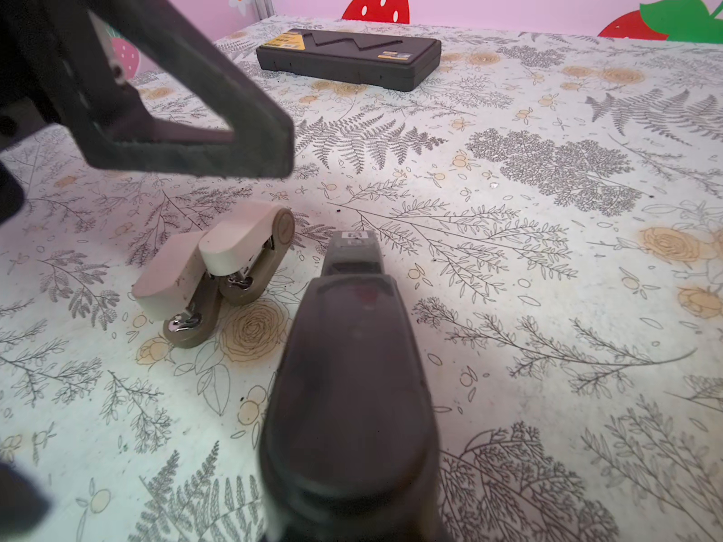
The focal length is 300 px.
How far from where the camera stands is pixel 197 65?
0.198 ft

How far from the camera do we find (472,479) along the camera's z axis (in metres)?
0.124

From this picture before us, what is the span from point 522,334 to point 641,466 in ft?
0.200

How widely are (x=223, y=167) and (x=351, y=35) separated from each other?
0.435 m

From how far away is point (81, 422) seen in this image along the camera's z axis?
0.153 meters

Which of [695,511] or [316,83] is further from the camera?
[316,83]

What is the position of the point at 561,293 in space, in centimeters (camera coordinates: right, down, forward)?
(11.1, 1.2, 17.1)

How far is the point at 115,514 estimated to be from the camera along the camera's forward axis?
5.04 inches

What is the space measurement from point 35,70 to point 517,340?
201 millimetres

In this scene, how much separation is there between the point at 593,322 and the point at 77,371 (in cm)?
28.1

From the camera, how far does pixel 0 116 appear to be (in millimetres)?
86

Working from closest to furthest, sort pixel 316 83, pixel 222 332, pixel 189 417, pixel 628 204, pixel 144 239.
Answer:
pixel 189 417
pixel 222 332
pixel 628 204
pixel 144 239
pixel 316 83

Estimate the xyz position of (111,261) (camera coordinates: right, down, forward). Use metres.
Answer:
(-0.185, -0.007, 0.222)

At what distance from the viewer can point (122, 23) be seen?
0.058 m

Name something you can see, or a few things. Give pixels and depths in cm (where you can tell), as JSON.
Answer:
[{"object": "black case", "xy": [351, 57], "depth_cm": 36.0}, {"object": "black stapler", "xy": [351, 376]}]

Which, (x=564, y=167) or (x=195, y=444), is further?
(x=564, y=167)

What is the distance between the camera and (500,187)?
0.753 ft

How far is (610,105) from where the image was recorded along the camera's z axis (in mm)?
286
